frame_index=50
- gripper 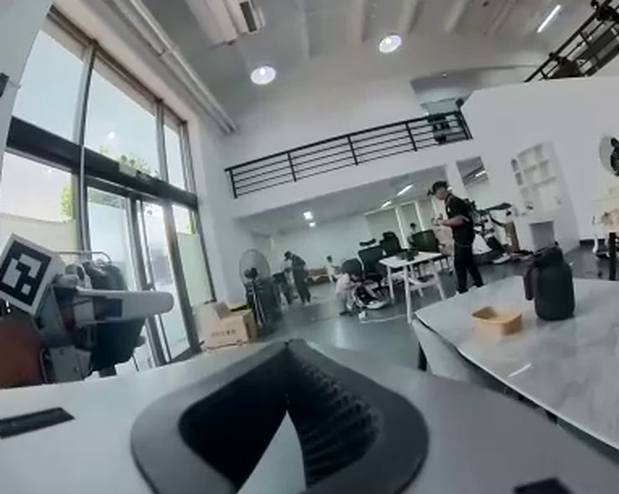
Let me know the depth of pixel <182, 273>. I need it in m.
3.40 metres

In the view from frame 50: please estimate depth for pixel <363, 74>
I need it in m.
5.29 metres

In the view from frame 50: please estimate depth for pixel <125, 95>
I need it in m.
2.64 metres

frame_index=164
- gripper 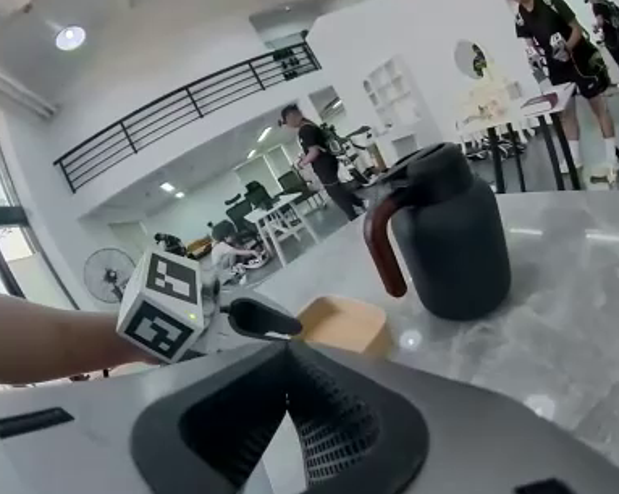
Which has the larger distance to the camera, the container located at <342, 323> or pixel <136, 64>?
pixel <136, 64>

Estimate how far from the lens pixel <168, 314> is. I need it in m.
0.18 metres

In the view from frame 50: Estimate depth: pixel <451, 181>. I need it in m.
5.01 metres

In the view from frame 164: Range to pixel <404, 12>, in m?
2.59 metres

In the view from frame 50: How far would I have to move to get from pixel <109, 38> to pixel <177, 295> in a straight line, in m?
3.72 metres

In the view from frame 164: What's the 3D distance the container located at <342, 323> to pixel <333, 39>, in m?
5.52 metres

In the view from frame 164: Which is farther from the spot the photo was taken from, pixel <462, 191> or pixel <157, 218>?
pixel <157, 218>

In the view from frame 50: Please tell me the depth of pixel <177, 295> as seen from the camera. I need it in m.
3.26 metres

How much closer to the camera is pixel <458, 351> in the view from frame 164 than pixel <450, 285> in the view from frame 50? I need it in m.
3.61 metres

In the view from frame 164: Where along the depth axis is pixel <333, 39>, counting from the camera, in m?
3.91 metres

